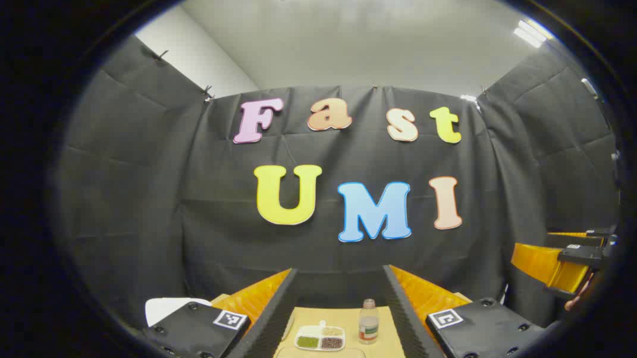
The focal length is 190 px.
depth to pixel x=257, y=166:
98cm
depth reading for pixel x=412, y=219:
79cm
pixel x=360, y=68 z distance from camera:
206cm
pixel x=385, y=194 distance to camera:
87cm
